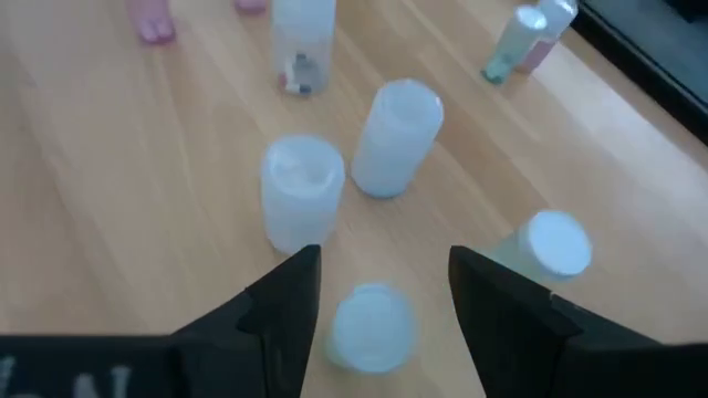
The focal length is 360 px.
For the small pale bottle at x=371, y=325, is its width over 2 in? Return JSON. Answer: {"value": false}
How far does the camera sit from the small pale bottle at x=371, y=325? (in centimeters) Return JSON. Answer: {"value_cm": 11.5}
